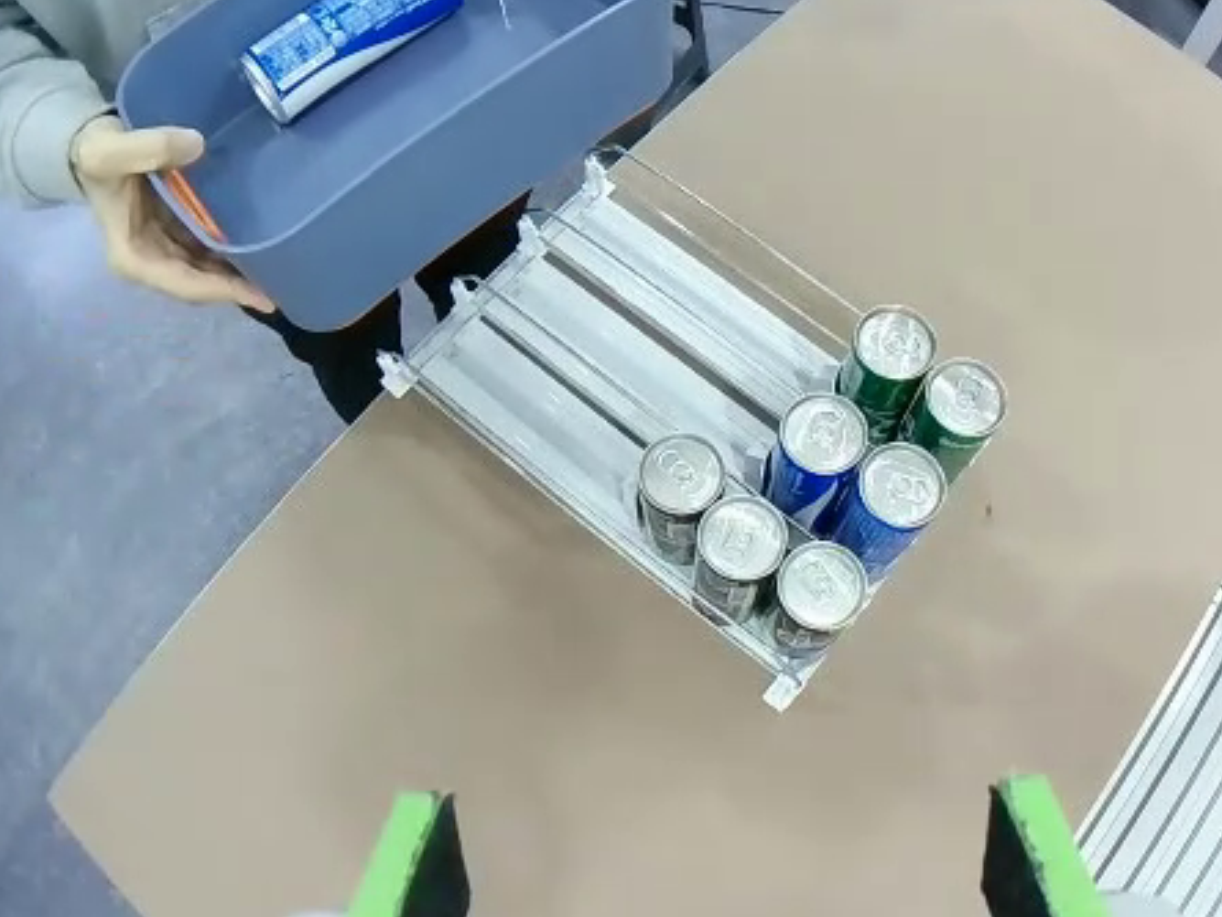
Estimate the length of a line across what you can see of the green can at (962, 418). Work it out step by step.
Real size ≈ 4.9 cm
Edge pixels: (923, 387), (987, 438)
Apparent size = sqrt((987 - 923)^2 + (438 - 387)^2) = 82 px
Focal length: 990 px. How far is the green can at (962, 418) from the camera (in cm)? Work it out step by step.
Depth = focal length * real size / apparent size = 990 * 4.9 / 82 = 59.2 cm
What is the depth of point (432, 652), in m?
0.654
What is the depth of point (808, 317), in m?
0.748
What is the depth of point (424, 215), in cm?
47.8
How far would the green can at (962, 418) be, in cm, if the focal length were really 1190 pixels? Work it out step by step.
Depth = focal length * real size / apparent size = 1190 * 4.9 / 82 = 71.1 cm
